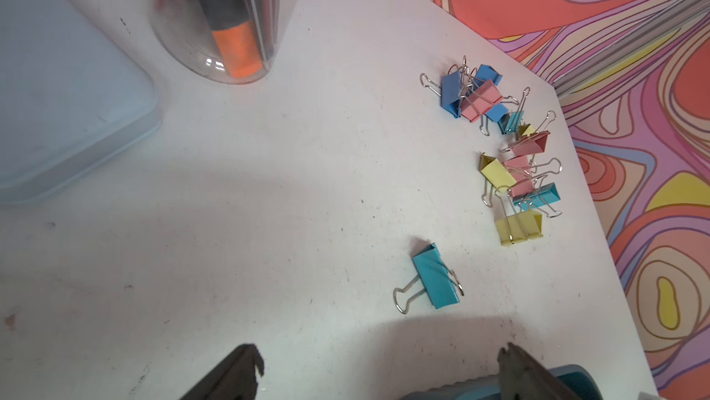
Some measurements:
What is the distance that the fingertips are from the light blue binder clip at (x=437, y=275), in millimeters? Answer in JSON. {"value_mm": 172}
